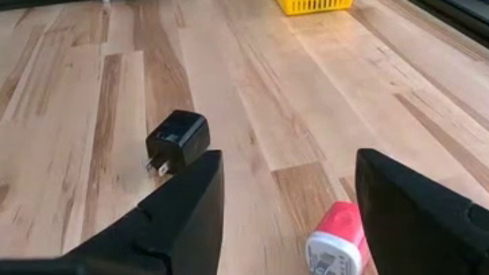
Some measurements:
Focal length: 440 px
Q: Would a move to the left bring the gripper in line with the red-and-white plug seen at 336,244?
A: No
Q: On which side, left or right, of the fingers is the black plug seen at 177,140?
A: That's left.
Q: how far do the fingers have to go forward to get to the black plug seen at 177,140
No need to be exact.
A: 7 inches.
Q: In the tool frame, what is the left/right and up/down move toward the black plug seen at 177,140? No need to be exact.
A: Go 3 inches left and 3 inches down.
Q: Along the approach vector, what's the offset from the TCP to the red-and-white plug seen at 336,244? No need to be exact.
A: The red-and-white plug seen at 336,244: 3 inches.
